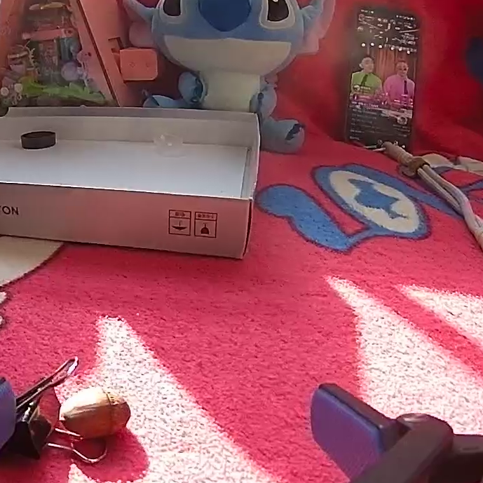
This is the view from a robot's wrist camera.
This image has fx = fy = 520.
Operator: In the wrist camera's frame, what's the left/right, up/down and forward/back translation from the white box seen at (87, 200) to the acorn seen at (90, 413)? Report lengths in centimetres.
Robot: right 1.9, then down 8.4, then back 11.9
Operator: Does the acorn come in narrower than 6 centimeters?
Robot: yes
